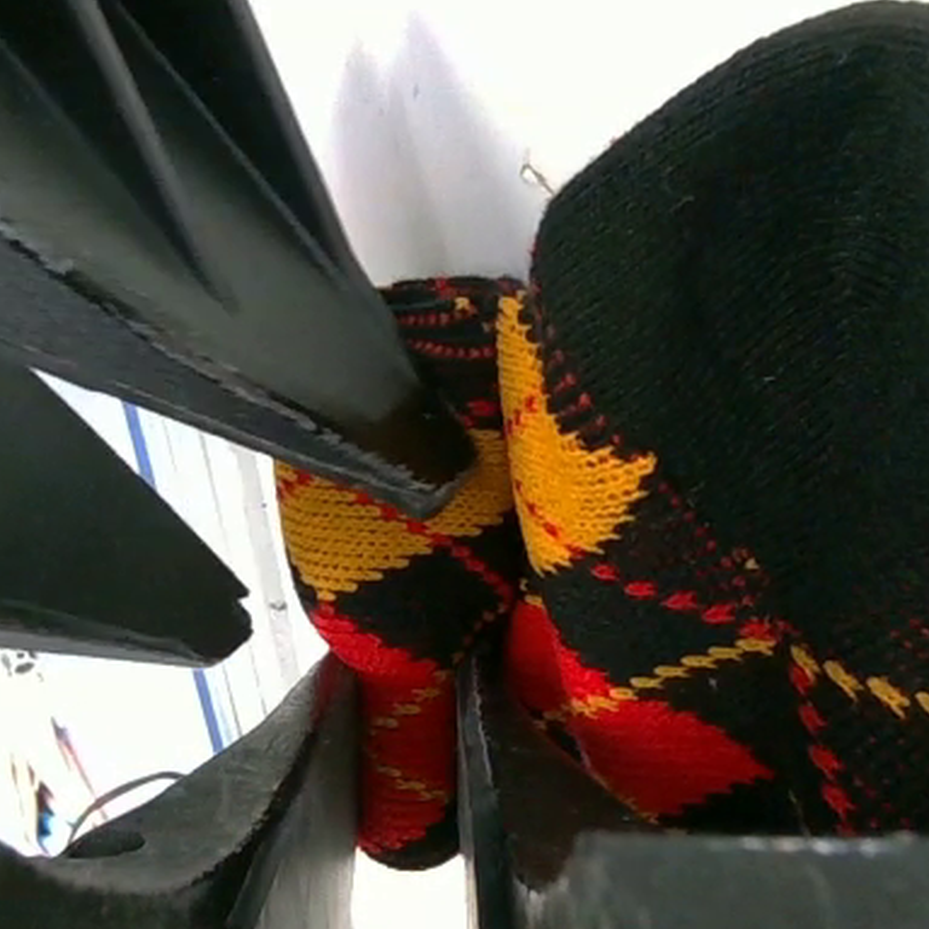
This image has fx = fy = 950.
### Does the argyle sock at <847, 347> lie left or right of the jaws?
Right

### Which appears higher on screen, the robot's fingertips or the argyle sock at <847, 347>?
The argyle sock at <847, 347>

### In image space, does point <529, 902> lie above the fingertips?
No

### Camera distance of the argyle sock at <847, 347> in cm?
8cm

